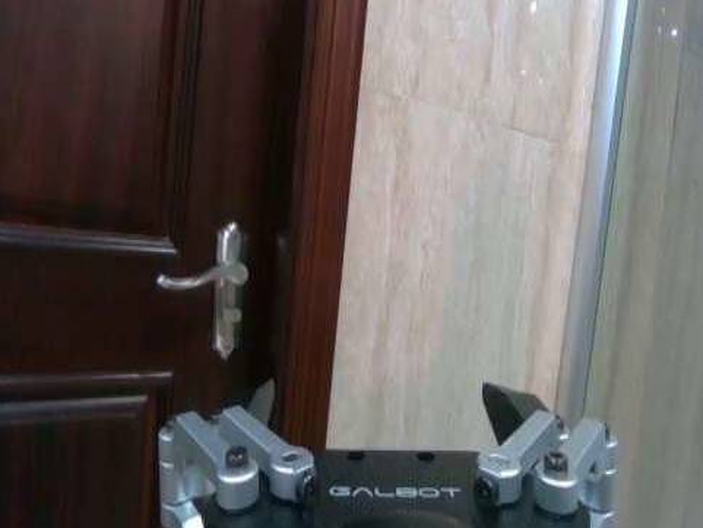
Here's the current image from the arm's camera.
What's the z-distance of the surface at x=583, y=72 from the camera? -> About 79 centimeters
Give the depth of the surface at x=247, y=230 relative to the camera. -> About 67 centimeters
does the surface at x=304, y=284 exceed 100 centimeters in distance from the camera
Return a boolean. -> False
What distance separates the surface at x=217, y=206 from the surface at x=623, y=340? -> About 72 centimeters
Could you check which is nearer to the camera, the surface at x=107, y=9 or the surface at x=623, y=340? -> The surface at x=107, y=9
Range to the surface at x=217, y=206? -> About 65 centimeters
How distant is the surface at x=107, y=9 from the surface at x=304, y=284? -> About 35 centimeters
